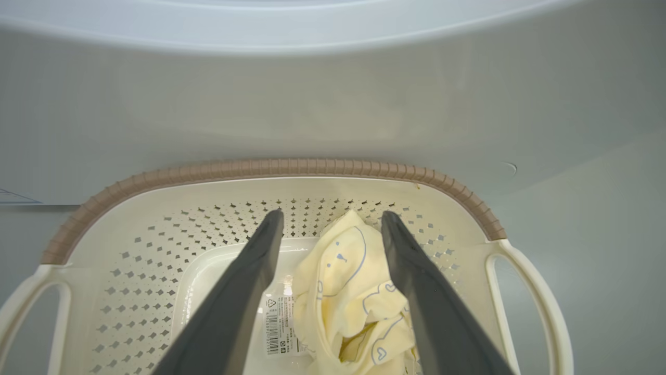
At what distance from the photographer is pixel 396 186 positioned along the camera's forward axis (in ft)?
0.607

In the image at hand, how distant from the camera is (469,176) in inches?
8.93

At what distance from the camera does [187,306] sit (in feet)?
0.805

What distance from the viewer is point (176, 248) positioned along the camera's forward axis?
21.6 cm

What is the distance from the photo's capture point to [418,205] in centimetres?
19.2

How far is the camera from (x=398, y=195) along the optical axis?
0.624 ft
